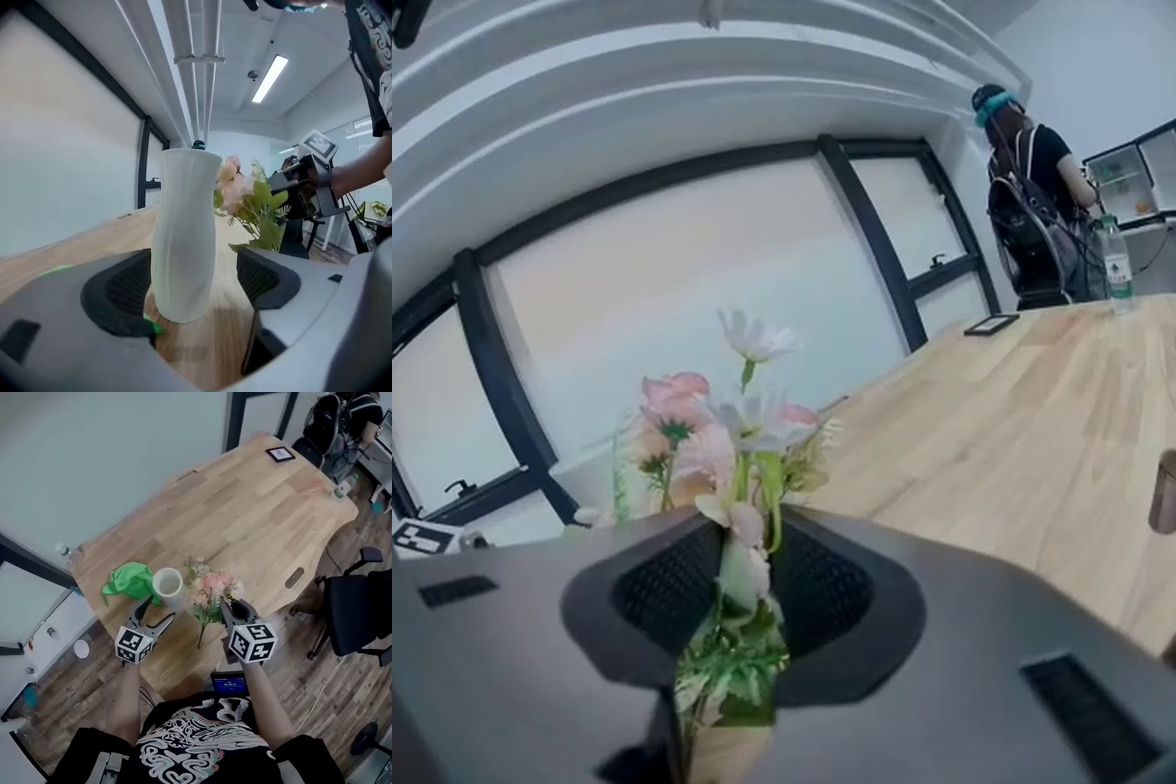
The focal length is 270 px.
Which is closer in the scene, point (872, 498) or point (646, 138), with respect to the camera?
point (872, 498)

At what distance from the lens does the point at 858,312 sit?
4.028 feet

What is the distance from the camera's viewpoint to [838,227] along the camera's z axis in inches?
45.84

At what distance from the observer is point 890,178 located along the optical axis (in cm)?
127.2

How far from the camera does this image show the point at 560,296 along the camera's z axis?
0.749 meters

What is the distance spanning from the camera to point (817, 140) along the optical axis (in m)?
1.030

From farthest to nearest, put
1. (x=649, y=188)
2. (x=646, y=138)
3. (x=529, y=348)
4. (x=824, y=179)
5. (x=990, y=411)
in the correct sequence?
(x=824, y=179)
(x=649, y=188)
(x=529, y=348)
(x=646, y=138)
(x=990, y=411)

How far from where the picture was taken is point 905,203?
132.7 centimetres

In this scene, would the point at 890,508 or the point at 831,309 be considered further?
the point at 831,309

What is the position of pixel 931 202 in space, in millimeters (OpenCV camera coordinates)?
(994, -1205, 1417)

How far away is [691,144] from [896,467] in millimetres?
1240

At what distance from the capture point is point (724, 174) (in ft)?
3.083

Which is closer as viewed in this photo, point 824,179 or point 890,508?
point 890,508

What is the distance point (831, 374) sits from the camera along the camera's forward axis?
1192 millimetres

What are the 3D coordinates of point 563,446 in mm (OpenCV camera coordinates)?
(-817, 220, 793)

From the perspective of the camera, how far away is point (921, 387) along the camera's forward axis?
61.7 cm

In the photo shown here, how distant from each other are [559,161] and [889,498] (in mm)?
1225

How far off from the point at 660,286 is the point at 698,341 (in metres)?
0.260

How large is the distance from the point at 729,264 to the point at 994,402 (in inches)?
38.36

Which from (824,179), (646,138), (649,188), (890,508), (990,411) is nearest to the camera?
(890,508)

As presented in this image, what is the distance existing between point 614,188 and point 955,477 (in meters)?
1.315

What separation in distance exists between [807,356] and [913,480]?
32.71 inches

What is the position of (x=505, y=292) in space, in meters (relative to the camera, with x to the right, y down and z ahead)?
(-1.048, -0.369, 0.656)
